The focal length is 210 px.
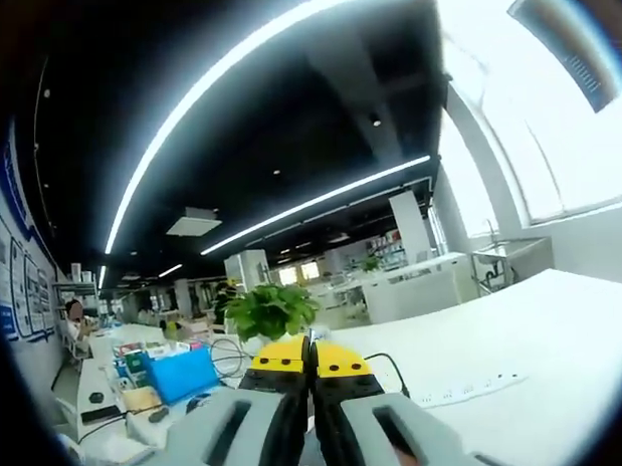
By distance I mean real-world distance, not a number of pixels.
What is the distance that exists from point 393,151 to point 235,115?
8.027 feet

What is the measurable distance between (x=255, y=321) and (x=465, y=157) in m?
2.96

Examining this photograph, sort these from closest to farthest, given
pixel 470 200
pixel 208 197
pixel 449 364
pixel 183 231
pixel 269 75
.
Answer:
pixel 449 364
pixel 269 75
pixel 470 200
pixel 208 197
pixel 183 231

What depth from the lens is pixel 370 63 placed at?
59.59 inches

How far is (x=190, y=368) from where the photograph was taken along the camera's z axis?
1.545ft

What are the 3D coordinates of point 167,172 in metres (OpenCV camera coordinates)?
(-1.934, -0.820, 2.301)

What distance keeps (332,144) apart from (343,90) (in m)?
0.91

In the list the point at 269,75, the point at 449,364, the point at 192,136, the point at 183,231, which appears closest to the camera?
the point at 449,364

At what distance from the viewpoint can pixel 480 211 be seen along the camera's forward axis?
2197 mm

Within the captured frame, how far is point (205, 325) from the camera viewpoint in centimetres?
108.6

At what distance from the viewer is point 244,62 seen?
1.30 metres

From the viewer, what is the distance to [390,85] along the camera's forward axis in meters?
1.80

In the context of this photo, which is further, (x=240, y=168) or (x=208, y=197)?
(x=208, y=197)

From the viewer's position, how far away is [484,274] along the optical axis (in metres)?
1.70

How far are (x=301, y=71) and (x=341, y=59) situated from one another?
380 mm

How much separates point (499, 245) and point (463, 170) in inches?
51.12

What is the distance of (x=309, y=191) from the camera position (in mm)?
3824

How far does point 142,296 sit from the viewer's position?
179.21 inches

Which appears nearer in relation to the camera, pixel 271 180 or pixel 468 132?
pixel 468 132

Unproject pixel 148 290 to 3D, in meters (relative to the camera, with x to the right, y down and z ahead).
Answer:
(-4.781, 1.646, 4.711)

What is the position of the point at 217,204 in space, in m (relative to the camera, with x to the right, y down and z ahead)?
(-1.639, -0.505, 3.464)

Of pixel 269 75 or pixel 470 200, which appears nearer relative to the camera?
pixel 269 75

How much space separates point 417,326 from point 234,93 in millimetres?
2227
